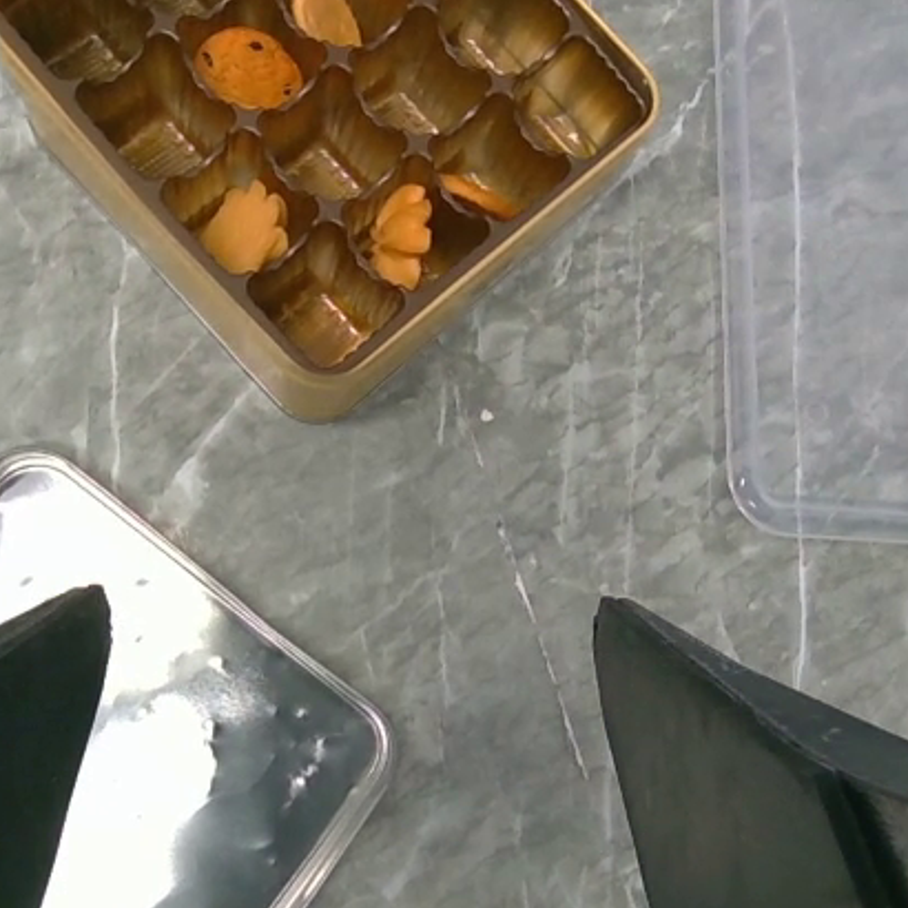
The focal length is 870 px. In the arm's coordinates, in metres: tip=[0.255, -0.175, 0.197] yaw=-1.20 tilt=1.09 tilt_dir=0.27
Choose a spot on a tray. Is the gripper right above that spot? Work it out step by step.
Tray: at (238, 765)
Where the gripper would land: (284, 652)
Offset right in the image ≈ -0.016 m
Offset up in the image ≈ -0.041 m
Image right, in the arm's axes = (cos(yaw), sin(yaw)) = (cos(-1.20), sin(-1.20)) = (0.362, -0.932)
Image up, in the arm's axes = (-sin(yaw), cos(yaw)) = (0.932, 0.362)
Move = offset right · image right + offset up · image up = -0.016 · (0.362, -0.932) + (-0.041) · (0.932, 0.362) = (-0.044, 0.000) m
Goal = tip + move = (0.255, -0.175) + (-0.044, 0.000) = (0.211, -0.175) m
Distance to move = √((-0.044)² + 0.000²) = 0.044 m
Lined up (within 0.02 m)? 0.044 ≥ 0.02, so no
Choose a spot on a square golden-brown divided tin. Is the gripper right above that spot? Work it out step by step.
Square golden-brown divided tin: at (488, 89)
Where the gripper would land: (284, 652)
Offset right in the image ≈ 0.065 m
Offset up in the image ≈ 0.206 m
Image right, in the arm's axes = (cos(yaw), sin(yaw)) = (cos(-1.20), sin(-1.20)) = (0.362, -0.932)
Image up, in the arm's axes = (-sin(yaw), cos(yaw)) = (0.932, 0.362)
Move = offset right · image right + offset up · image up = 0.065 · (0.362, -0.932) + 0.206 · (0.932, 0.362) = (0.216, 0.014) m
Goal = tip + move = (0.255, -0.175) + (0.216, 0.014) = (0.471, -0.161) m
Distance to move = √(0.216² + 0.014²) = 0.216 m
Lined up (within 0.02 m)? 0.216 ≥ 0.02, so no
